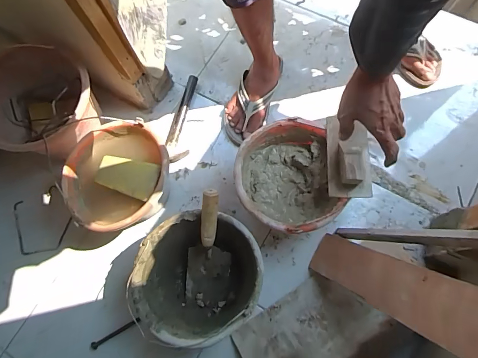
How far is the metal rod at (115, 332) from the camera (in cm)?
80.1
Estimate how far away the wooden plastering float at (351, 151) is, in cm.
66.7
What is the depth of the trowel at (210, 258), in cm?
73.0
